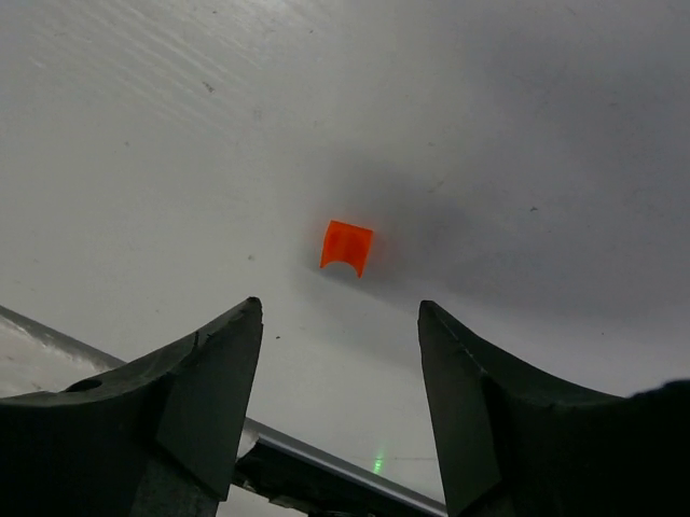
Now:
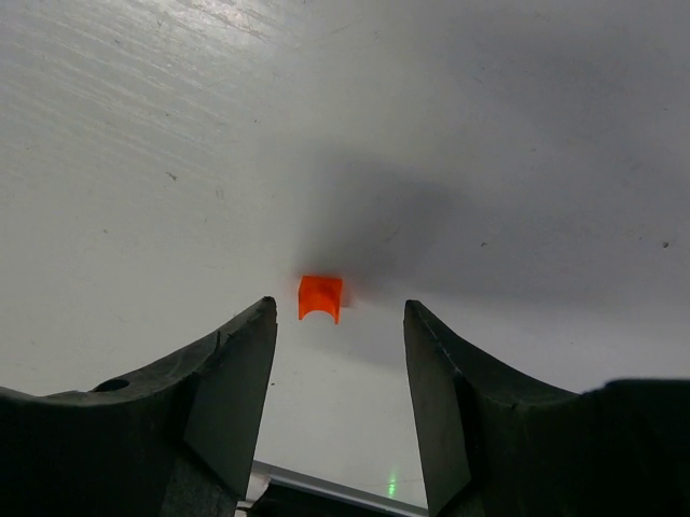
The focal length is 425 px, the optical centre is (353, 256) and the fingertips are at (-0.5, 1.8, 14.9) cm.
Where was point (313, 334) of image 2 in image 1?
[326, 295]
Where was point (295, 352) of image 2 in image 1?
[307, 306]
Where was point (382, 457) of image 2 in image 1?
[375, 432]
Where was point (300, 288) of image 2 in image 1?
[327, 233]
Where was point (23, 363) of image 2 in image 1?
[25, 281]
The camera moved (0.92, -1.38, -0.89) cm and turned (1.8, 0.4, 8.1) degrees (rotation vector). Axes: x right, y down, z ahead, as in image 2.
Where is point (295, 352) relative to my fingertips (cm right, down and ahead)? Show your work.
Same point in image 1: (307, 306)
Lens distortion: small
Corrected for the turn = (307, 306) rotated by (-1.8, -0.4, -8.1) degrees = (312, 326)
Shift in y = 326 − 352 = -26 px
Pixels from centre = 326 − 256 = 70 px
Depth = (focal length × move down − pixels from centre × move ahead) ÷ shift = (425 × (-1.38) − 70 × (-0.89)) ÷ (-26) = (-586.5 − (-62.3)) ÷ (-26) = -524.2 ÷ (-26) = 20.2 cm
Right of the camera = (x − centre x) × depth ÷ focal length = (295 − 353) × 20.2 ÷ 425 = -2.8 cm
Down from the camera = (y − centre y) × depth ÷ focal length = (352 − 256) × 20.2 ÷ 425 = 4.6 cm
Offset = (right, down, depth) − fingertips = (-2.8, 4.6, 20.2) − (-0.5, 1.8, 14.9) = (-2.3, 2.8, 5.3) cm
Between the fingers? no
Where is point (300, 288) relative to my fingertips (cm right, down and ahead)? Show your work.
Same point in image 1: (327, 233)
Lens distortion: small
Corrected for the turn = (327, 233) rotated by (-1.8, -0.4, -8.1) degrees = (322, 250)
Shift in y = 250 − 288 = -38 px
Pixels from centre = 250 − 256 = -6 px
Depth = (focal length × move down − pixels from centre × move ahead) ÷ shift = (425 × (-1.38) − (-6) × (-0.89)) ÷ (-38) = (-586.5 − 5.34) ÷ (-38) = -591.84 ÷ (-38) = 15.6 cm
Right of the camera = (x − centre x) × depth ÷ focal length = (300 − 353) × 15.6 ÷ 425 = -1.9 cm
Down from the camera = (y − centre y) × depth ÷ focal length = (288 − 256) × 15.6 ÷ 425 = 1.2 cm
Offset = (right, down, depth) − fingertips = (-1.9, 1.2, 15.6) − (-0.5, 1.8, 14.9) = (-1.4, -0.6, 0.7) cm
Between the fingers? maybe
